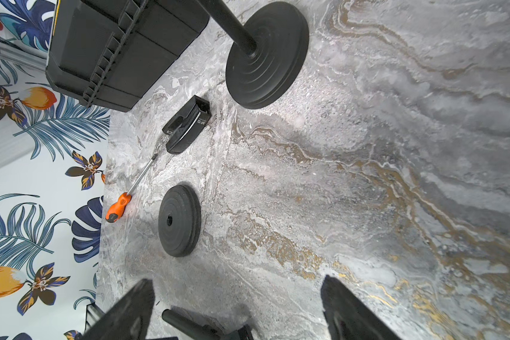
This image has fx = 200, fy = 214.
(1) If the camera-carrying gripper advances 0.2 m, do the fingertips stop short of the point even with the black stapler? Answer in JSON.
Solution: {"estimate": true}
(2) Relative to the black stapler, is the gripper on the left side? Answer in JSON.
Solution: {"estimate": false}
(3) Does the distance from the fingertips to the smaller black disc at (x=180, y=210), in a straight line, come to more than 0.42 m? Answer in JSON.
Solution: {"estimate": false}
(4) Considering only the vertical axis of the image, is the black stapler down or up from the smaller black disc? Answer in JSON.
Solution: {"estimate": "up"}
